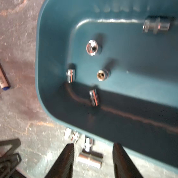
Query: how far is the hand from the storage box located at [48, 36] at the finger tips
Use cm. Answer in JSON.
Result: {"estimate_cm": 14.9}
